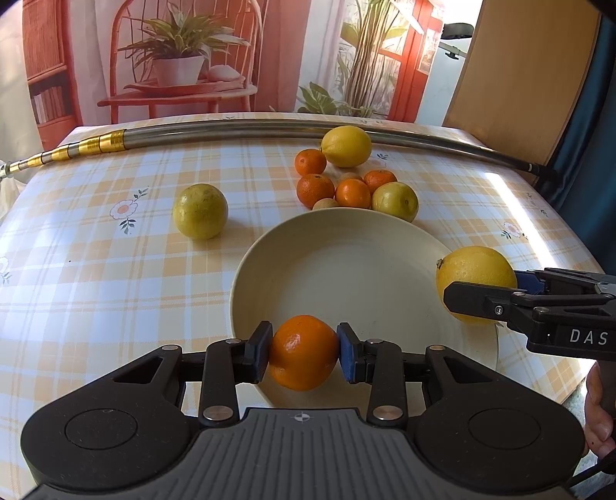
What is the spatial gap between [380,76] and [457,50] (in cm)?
39.8

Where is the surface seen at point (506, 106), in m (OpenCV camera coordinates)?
(0.513, -0.386, 0.511)

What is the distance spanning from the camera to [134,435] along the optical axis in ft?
0.15

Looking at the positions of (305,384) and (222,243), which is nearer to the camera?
(305,384)

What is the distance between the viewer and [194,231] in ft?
0.71

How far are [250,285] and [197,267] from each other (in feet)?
0.19

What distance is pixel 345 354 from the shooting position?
11.8 cm

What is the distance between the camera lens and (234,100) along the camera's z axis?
0.69 metres

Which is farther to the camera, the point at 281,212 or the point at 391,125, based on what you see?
the point at 391,125

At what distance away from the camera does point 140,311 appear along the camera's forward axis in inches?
7.21

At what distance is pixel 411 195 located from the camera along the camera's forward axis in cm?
25.4

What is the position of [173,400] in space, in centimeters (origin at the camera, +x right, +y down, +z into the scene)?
(-3.8, 4.1, 7.2)

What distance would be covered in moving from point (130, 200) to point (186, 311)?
154 millimetres

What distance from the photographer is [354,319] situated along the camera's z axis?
202mm

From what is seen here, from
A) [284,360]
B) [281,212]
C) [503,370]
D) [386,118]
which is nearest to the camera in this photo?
[284,360]

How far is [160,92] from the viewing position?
0.61m

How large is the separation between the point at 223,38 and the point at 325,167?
55.2 centimetres

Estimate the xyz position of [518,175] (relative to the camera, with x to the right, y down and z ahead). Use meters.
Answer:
(0.467, -0.182, 0.472)

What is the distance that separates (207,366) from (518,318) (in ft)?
0.46

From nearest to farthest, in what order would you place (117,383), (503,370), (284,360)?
(117,383) < (284,360) < (503,370)

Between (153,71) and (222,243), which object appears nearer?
(222,243)

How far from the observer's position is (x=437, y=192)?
34.5 cm

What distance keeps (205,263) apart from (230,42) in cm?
65.3
